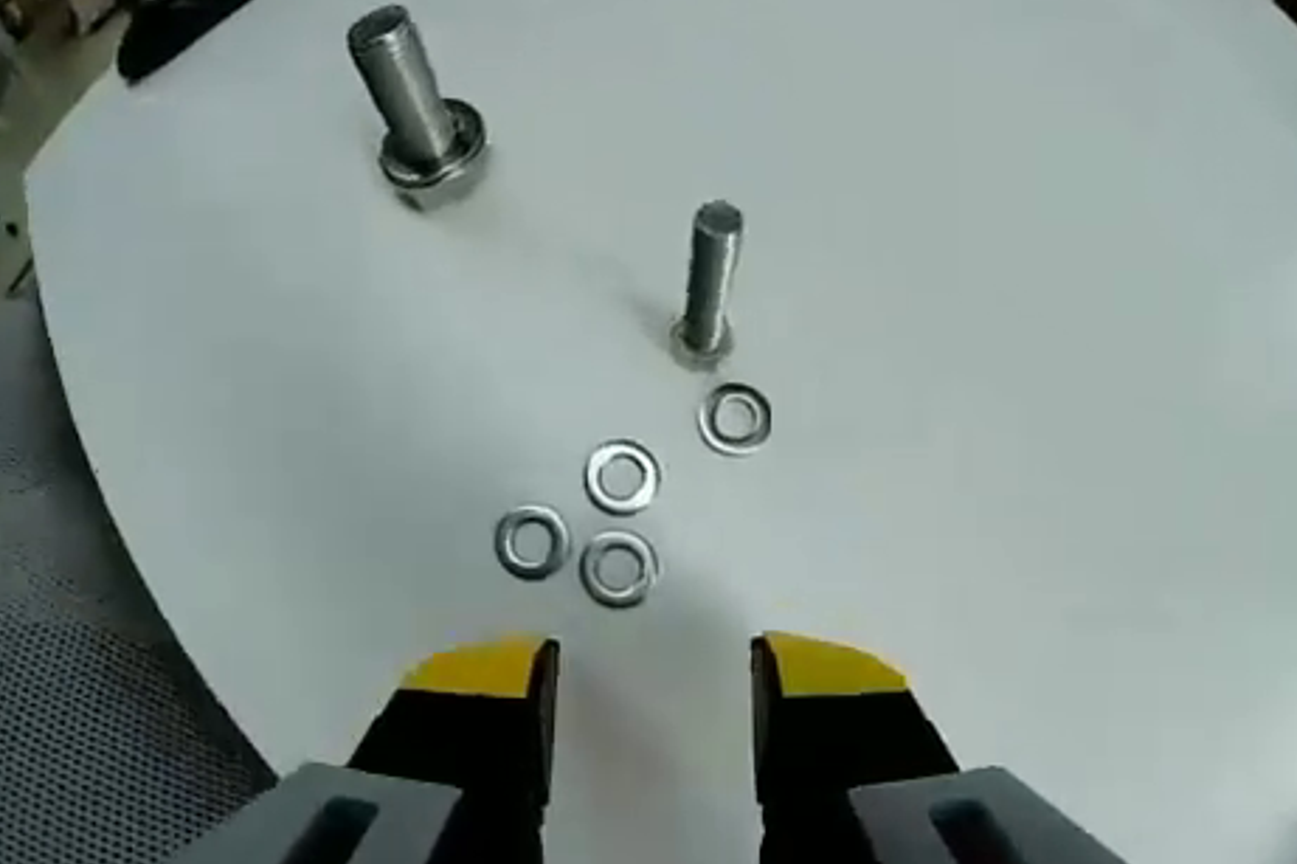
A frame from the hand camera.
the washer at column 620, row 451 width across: 1.9 cm
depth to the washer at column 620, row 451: 15.3 cm
